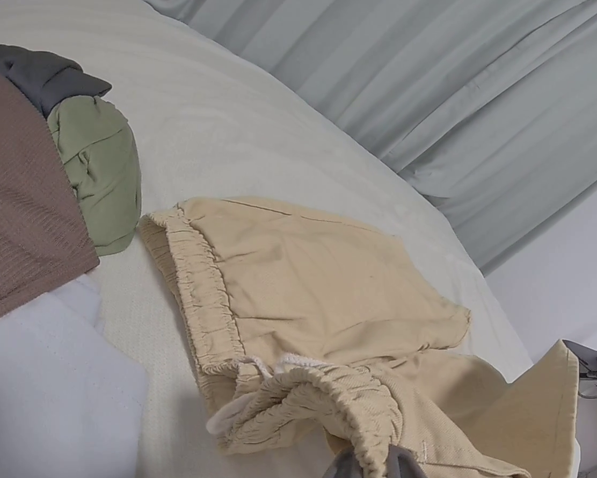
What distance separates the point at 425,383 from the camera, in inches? 9.9 inches
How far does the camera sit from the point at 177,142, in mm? 317 millimetres
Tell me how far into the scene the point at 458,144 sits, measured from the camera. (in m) 1.250 metres
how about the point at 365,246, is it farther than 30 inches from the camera no
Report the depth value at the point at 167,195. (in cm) 24.9 centimetres
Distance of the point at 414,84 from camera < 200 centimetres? yes
